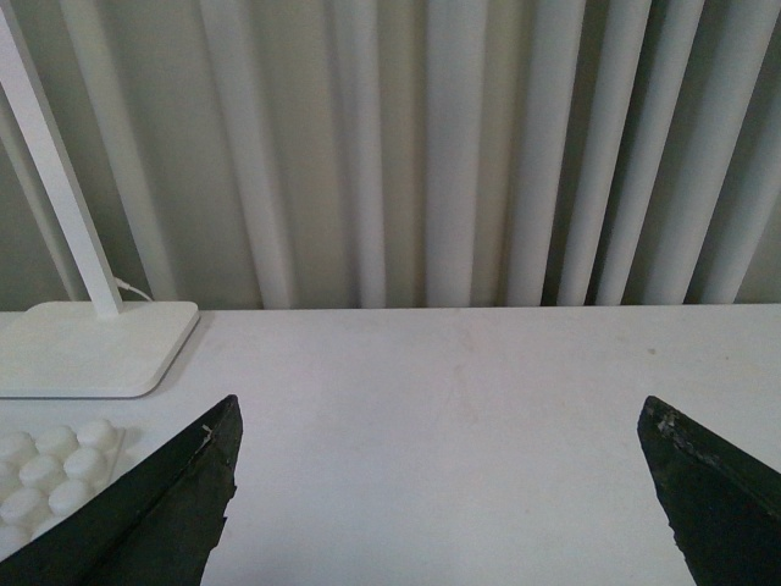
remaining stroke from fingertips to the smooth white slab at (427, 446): 21.6 centimetres
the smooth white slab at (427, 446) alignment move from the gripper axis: 2.2 centimetres to the right / 24.2 centimetres down
